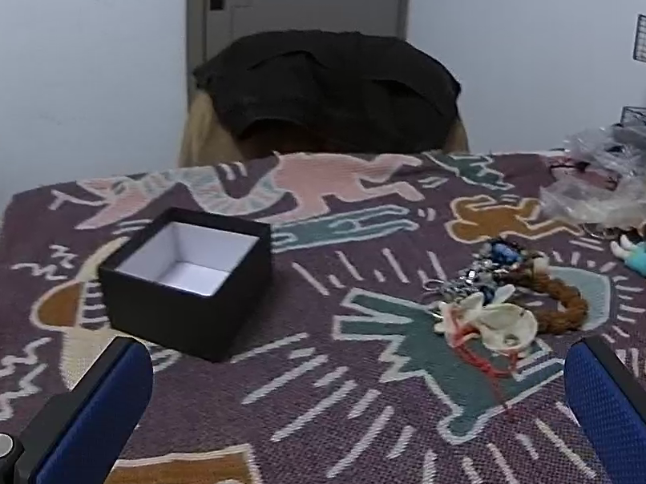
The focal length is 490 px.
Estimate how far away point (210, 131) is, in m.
0.794
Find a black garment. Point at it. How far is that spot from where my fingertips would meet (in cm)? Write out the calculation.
Where the fingertips would meet: pixel (354, 324), depth ~ 13.1 cm
Black garment: pixel (361, 92), depth ~ 87.9 cm
Forward = object depth - fingertip depth = 87.9 - 13.1 = 74.8 cm
Right of the fingertips ~ 1.2 cm
Down from the fingertips ~ -22.2 cm
Total distance = sqrt(forward**2 + right**2 + down**2) = sqrt(74.8**2 + 1.2**2 + (-22.2)**2) = 78.0 cm
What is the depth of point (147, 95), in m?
1.697
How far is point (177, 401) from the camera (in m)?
0.300
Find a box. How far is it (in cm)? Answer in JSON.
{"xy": [161, 298], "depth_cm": 32.8}
